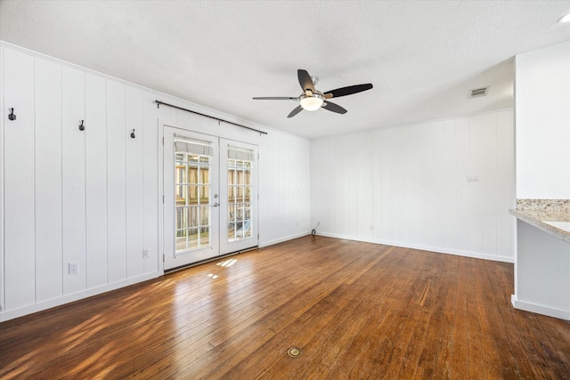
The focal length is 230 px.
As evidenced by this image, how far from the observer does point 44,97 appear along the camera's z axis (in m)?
2.46

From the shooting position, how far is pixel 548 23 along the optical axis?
1.95 metres

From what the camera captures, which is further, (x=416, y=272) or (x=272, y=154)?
(x=272, y=154)

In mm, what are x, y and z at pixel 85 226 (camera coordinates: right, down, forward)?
(-2349, 429, 2701)

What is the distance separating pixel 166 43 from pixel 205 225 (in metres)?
2.68

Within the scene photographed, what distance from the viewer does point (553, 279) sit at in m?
2.27

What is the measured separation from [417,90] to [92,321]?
4699 mm

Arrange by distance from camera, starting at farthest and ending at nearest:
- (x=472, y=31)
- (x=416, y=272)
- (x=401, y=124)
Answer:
(x=401, y=124) > (x=416, y=272) > (x=472, y=31)

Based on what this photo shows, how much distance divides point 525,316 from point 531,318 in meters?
0.04

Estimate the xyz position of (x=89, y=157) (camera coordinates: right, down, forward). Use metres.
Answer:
(-2.33, -0.38, 2.74)

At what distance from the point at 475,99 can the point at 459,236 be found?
8.09 feet

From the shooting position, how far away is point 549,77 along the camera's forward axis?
2295 mm

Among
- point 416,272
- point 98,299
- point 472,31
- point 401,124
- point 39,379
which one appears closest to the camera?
point 39,379

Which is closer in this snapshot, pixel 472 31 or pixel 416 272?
pixel 472 31

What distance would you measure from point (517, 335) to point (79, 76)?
16.9ft

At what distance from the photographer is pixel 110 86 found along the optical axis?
2.91 metres

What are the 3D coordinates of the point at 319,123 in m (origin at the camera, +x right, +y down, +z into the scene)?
(0.72, -1.41, 4.86)

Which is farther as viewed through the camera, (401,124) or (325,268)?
(401,124)

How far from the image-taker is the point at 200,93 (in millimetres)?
3381

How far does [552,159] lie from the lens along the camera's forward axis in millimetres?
2268

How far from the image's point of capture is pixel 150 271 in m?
3.25

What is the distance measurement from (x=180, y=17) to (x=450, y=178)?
498 cm

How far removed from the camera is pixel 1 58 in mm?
2219
